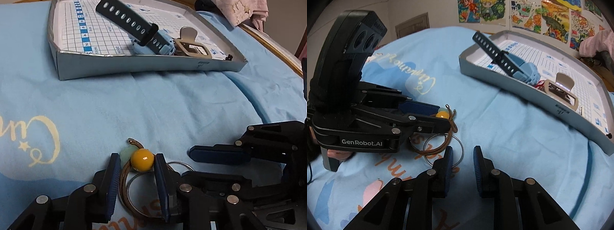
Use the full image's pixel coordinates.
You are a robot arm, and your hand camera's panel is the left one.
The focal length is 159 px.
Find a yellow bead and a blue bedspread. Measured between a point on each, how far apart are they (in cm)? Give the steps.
Yellow bead: at (142, 156), depth ≈ 10.4 cm
Blue bedspread: at (36, 82), depth ≈ 12.1 cm
Gap in the image plane ≈ 11.2 cm
Depth gap = 12.1 − 10.4 = 1.7 cm
Total distance = √(gap in the image plane² + depth gap²) = √(11.2² + 1.7²) = 11.3 cm
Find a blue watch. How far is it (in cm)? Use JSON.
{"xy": [152, 41], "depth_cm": 13.4}
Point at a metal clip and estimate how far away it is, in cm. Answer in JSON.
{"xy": [191, 47], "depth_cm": 20.1}
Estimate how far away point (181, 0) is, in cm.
61.5
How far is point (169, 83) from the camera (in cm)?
17.9
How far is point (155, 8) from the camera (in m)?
0.333
